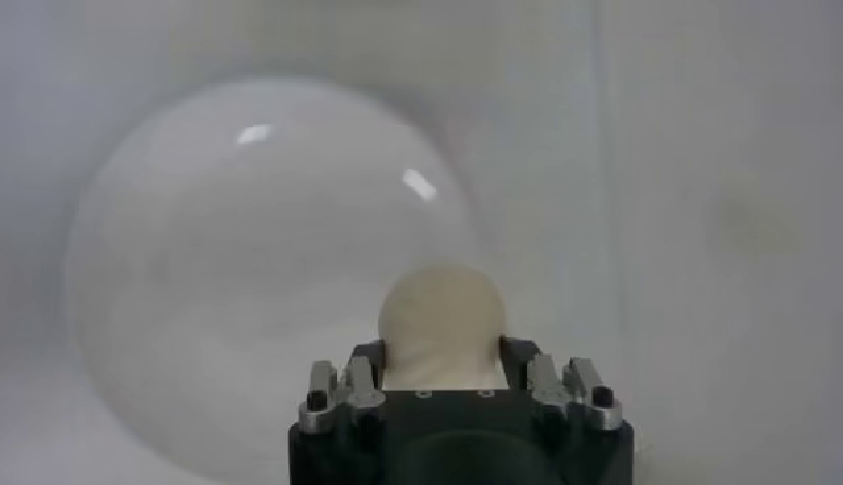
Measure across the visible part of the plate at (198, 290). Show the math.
Real size ~ 32.7 cm
Edge pixels: (114, 410), (390, 111)
Apparent size = sqrt((390 - 114)**2 + (410 - 111)**2) = 407 px
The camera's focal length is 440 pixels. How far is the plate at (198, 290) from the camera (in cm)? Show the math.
Distance = focal length * real size / apparent size = 440 * 32.7 / 407 = 35.4 cm
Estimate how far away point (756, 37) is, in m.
0.419
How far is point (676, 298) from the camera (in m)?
0.453
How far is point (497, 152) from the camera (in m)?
0.466
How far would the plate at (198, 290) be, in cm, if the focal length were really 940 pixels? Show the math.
Distance = focal length * real size / apparent size = 940 * 32.7 / 407 = 75.5 cm
